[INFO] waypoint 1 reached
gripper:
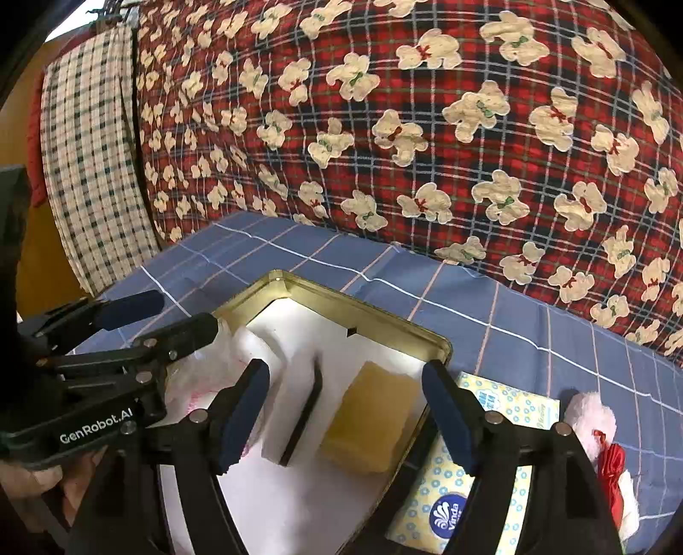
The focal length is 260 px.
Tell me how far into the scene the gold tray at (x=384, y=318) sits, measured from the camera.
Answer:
9.0 inches
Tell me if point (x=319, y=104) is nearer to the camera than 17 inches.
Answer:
Yes
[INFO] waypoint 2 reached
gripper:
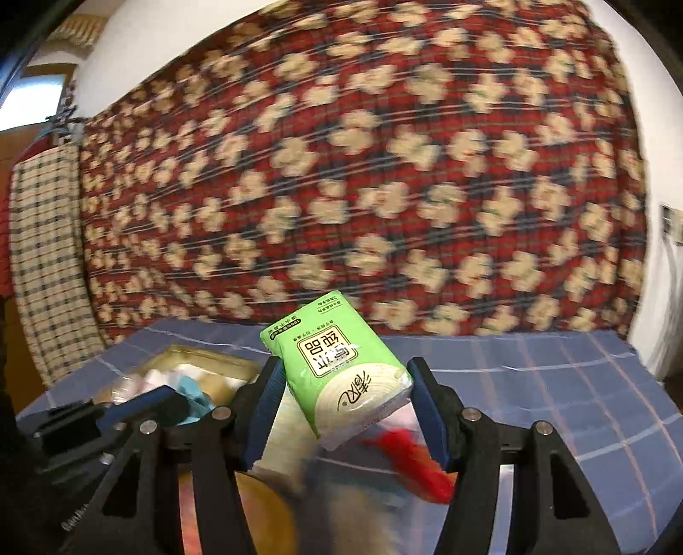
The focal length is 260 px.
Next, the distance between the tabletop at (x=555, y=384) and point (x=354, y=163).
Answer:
18.1 inches
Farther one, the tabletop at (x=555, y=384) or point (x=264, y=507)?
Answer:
The tabletop at (x=555, y=384)
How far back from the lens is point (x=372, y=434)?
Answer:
10.3 inches
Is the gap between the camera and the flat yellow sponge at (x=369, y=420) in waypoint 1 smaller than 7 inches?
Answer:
Yes
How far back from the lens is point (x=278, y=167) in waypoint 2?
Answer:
16.0 inches
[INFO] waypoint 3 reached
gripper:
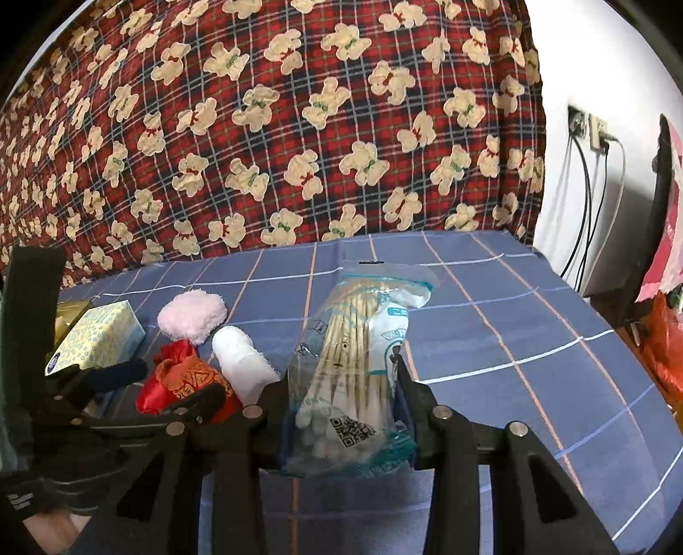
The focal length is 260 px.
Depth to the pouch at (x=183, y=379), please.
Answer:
5.9 inches
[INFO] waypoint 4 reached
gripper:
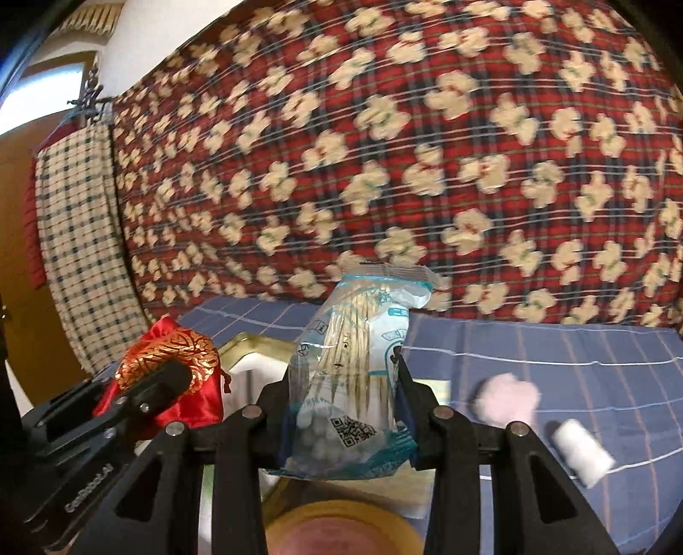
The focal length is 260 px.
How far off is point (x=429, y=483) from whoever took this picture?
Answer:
5.6 inches
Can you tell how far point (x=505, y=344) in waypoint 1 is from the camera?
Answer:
9.9 inches
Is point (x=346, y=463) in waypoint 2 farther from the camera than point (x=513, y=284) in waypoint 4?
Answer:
No
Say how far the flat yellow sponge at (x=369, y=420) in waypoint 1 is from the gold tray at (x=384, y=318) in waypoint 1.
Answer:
4.2 inches
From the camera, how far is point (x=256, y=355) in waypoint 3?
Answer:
7.2 inches
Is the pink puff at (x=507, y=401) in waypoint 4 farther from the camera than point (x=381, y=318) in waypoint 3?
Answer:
Yes
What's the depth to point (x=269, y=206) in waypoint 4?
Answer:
17.8 inches
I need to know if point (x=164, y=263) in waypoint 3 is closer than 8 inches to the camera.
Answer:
No
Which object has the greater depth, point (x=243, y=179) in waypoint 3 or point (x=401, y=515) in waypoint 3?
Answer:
Point (x=243, y=179) in waypoint 3
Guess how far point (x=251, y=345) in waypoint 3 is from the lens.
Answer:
7.7 inches
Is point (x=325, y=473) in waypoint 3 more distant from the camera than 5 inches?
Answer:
No
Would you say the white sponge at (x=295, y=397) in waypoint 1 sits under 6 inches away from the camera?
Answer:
No
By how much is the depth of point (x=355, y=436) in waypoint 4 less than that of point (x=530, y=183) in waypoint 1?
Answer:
6.0 inches
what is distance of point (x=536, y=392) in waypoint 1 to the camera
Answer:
7.9 inches
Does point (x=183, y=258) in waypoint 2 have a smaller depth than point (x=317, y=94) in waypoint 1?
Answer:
No
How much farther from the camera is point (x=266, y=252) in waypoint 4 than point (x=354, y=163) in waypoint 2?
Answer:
4.8 inches
